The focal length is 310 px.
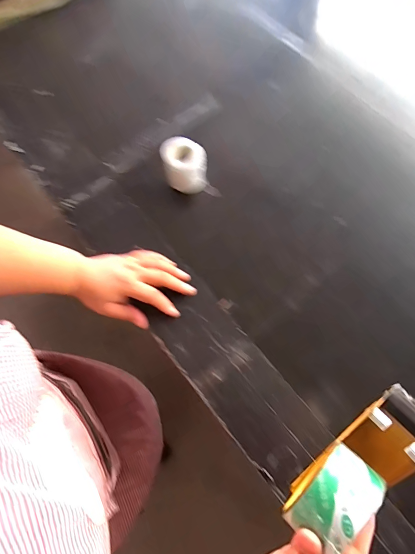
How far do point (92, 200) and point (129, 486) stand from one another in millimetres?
521

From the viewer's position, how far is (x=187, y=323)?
0.464 m

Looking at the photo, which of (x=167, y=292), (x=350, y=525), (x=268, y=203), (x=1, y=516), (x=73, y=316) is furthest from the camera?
(x=73, y=316)

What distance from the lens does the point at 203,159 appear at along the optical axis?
19.65 inches

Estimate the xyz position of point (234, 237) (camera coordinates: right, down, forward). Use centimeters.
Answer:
(4.6, -6.8, 53.8)

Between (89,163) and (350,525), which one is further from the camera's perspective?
(89,163)

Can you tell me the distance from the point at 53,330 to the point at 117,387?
0.632 m

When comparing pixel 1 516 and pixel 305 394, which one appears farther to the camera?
pixel 305 394

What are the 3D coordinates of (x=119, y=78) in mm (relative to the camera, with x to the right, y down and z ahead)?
(-264, -597, 939)

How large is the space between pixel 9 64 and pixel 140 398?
0.865m

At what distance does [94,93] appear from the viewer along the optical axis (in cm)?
95.8

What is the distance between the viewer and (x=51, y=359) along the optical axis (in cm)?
55.3

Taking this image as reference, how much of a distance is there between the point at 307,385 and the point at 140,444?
15.06 inches

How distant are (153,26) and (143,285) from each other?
777 millimetres

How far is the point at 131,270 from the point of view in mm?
443

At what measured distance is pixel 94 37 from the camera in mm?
780

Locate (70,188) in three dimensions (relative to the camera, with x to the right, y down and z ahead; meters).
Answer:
(-0.250, -0.160, 0.567)

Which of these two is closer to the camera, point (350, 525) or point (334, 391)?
point (350, 525)

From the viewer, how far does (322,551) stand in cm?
24.8

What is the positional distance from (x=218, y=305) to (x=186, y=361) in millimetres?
94

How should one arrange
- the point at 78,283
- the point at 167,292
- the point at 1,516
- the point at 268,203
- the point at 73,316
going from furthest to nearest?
the point at 73,316
the point at 268,203
the point at 167,292
the point at 78,283
the point at 1,516

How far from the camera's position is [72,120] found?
107.8 cm

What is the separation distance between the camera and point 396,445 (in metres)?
0.298
